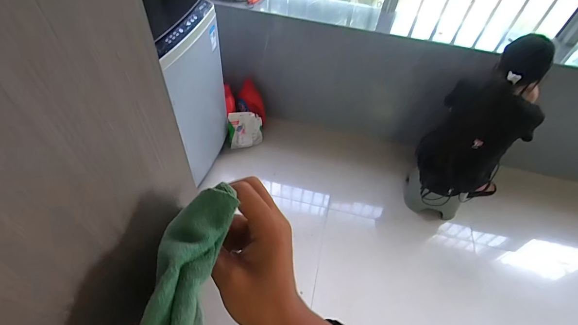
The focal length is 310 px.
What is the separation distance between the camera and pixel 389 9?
1.70 meters

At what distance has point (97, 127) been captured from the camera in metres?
0.17

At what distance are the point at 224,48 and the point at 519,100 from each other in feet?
4.85

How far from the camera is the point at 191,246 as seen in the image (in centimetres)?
19.5

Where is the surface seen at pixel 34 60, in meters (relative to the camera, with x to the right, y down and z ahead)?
(-0.102, -0.041, 0.124)

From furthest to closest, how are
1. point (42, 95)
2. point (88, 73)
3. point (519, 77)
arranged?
point (519, 77) → point (88, 73) → point (42, 95)

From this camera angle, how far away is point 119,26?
163mm

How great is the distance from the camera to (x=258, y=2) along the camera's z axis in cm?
168.9

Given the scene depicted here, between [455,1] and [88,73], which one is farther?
[455,1]

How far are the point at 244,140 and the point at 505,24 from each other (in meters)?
1.66

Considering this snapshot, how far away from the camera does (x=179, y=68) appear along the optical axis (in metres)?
1.33

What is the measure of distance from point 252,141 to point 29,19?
69.38 inches

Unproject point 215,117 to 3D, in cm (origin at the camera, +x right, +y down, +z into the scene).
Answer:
(-39.4, -24.3, 164.5)

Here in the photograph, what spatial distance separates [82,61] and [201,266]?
13.6 centimetres

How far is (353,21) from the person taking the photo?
1.88 m

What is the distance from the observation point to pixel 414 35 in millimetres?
1880

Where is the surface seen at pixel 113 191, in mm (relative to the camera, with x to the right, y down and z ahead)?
(-108, 18, 189)

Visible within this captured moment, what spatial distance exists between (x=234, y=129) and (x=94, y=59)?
5.504 feet

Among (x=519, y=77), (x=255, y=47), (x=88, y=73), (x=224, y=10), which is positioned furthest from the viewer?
(x=255, y=47)

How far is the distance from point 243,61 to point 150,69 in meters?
1.70

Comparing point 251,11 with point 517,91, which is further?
point 251,11

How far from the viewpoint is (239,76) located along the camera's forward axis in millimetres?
1846

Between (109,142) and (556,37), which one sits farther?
(556,37)
